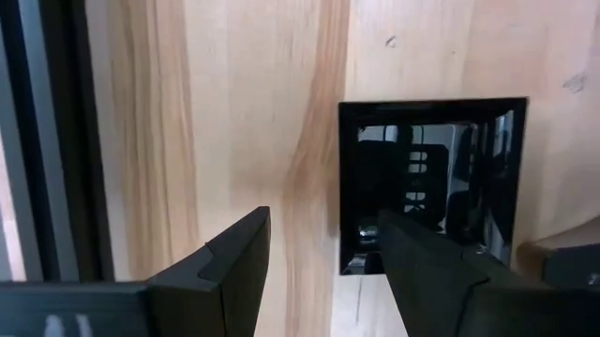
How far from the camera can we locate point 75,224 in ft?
0.361

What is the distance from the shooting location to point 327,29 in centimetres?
11.0

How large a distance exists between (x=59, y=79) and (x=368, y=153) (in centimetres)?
11.0

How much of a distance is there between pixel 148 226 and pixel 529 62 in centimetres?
16.1

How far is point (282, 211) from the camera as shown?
123 millimetres

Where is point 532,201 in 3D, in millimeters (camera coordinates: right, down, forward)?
(93, 12, 121)

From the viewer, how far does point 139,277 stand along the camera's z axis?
129 millimetres

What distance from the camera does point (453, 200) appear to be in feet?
0.385

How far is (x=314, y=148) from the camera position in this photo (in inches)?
4.65

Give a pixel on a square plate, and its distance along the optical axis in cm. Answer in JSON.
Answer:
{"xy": [427, 178], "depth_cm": 11.6}

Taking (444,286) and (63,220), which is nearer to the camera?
(444,286)

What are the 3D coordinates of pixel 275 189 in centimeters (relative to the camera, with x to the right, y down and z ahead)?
(-1.1, 0.7, 12.2)

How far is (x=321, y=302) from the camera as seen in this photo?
0.131 meters

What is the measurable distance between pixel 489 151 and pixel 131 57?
13.8cm

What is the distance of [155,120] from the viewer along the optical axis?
0.116 m

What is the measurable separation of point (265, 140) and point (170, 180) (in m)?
0.042

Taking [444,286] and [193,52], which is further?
[193,52]
